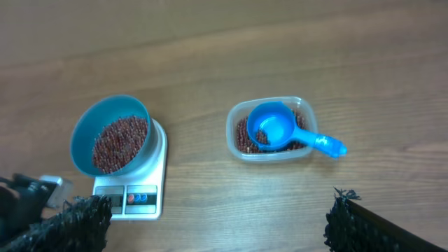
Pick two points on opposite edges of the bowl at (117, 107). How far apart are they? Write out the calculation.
True size ~ 15.9 cm
Edges: (109, 96), (113, 175)
Size in pixels = sqrt((113 - 109)**2 + (175 - 96)**2) = 79 px
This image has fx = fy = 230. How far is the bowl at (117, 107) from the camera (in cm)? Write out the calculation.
Depth = focal length * true size / size in pixels = 230 * 15.9 / 79 = 46.3 cm
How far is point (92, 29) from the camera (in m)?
0.623
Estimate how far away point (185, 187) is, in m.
0.465
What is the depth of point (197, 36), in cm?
64.1
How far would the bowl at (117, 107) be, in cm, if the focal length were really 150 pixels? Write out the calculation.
Depth = focal length * true size / size in pixels = 150 * 15.9 / 79 = 30.2 cm
